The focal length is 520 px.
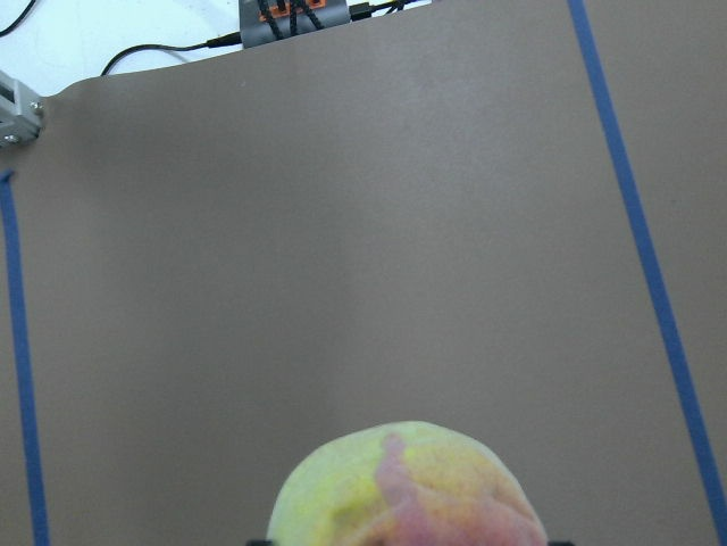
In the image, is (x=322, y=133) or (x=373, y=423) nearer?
(x=373, y=423)

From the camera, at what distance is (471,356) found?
0.322 m

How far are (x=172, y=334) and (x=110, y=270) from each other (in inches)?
2.42

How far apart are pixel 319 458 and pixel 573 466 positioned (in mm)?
209

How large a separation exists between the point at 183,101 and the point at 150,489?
0.836ft

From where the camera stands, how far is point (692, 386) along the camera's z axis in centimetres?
31.1

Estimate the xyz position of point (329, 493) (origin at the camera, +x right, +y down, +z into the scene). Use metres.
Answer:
(-0.009, 0.062, 0.145)

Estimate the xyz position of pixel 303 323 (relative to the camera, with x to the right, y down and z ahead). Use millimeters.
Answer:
(-38, 33, 333)

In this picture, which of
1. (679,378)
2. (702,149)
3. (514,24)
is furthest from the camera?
(514,24)

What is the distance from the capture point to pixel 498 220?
1.099 feet

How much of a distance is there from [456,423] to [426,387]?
0.028 meters

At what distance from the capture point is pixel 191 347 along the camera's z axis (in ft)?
1.098

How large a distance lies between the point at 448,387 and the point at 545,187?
0.142m

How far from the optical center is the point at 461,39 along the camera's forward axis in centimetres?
35.6

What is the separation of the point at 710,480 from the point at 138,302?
36.5 centimetres

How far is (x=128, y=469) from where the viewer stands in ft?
1.066

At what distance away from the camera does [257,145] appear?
35.4 cm

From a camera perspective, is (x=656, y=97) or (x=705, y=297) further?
(x=656, y=97)

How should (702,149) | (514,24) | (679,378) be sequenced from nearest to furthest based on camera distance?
1. (679,378)
2. (702,149)
3. (514,24)

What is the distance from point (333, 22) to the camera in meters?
0.442

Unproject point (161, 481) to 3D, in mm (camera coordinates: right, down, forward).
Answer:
(-124, 130, 323)

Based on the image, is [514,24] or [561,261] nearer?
[561,261]

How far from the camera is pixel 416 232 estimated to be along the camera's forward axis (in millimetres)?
337
